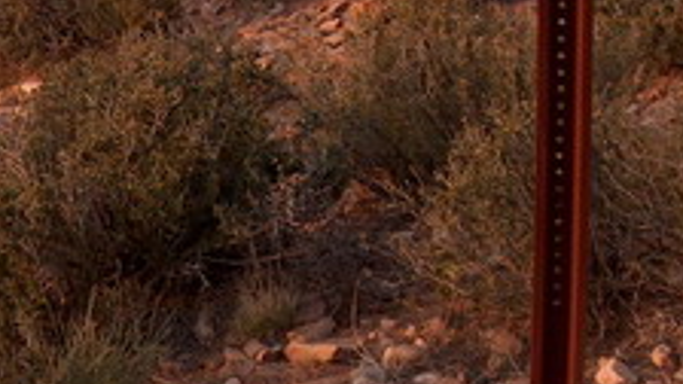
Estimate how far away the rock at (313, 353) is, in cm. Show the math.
Opposite edges: (283, 353), (351, 353)
Real size ≈ 13.0 cm
Size in pixels = 351 - 283 = 68 px
Focal length ≈ 2740 px
Distance from the camera = focal length * real size / size in pixels = 2740 * 13.0 / 68 = 523.8 cm
